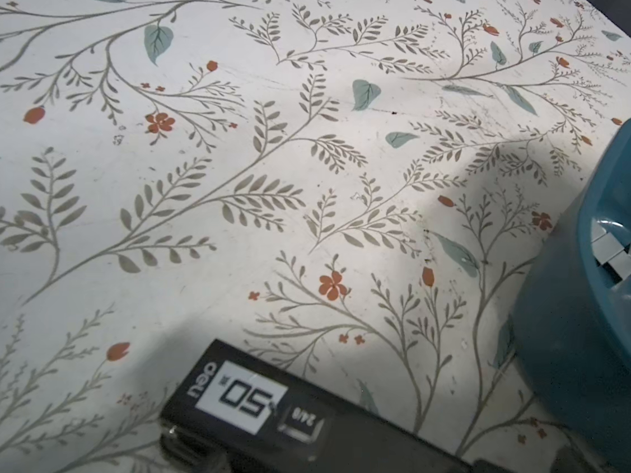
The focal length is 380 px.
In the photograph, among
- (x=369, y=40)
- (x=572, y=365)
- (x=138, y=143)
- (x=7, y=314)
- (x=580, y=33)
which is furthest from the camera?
(x=580, y=33)

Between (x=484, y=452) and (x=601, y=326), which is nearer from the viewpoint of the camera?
(x=601, y=326)

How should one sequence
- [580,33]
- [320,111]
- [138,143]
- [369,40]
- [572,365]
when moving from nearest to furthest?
[572,365] → [138,143] → [320,111] → [369,40] → [580,33]

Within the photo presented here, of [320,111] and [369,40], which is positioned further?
[369,40]

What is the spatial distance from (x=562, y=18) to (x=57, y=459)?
1.658 ft

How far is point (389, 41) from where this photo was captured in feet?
0.930

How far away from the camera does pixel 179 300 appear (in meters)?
0.157

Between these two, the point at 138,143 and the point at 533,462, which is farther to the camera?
the point at 138,143

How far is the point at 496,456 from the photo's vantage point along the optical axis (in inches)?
5.37

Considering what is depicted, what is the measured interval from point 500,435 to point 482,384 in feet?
0.065

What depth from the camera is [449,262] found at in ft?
0.603

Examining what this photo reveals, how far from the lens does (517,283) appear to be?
182mm

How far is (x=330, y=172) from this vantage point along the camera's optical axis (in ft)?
0.672

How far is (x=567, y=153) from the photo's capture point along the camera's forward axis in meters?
0.250

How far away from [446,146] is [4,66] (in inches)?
8.84

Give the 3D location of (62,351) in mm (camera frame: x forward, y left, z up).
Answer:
(143, 82, -36)

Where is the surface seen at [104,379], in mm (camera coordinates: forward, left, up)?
(140, 68, -45)

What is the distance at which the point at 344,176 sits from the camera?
8.04 inches

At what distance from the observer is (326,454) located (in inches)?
3.78

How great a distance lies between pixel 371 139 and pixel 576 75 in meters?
0.240

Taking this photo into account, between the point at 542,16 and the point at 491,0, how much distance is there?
0.199 feet

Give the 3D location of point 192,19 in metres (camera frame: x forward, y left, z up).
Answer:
(0.253, 0.071, 0.122)

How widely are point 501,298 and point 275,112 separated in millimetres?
154
